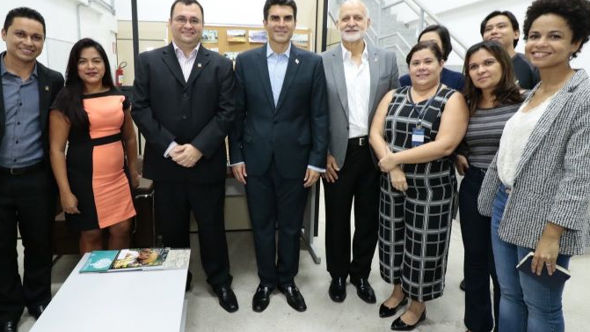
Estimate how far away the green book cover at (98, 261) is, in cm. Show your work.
Endpoints: (79, 271), (118, 250)
Physical span ~ 21.8 cm
Span in pixels = sqrt((118 - 79)**2 + (271 - 250)**2) = 44 px
Focal length ~ 390 px
Distance = focal length * physical span / span in pixels = 390 * 21.8 / 44 = 193.2 cm
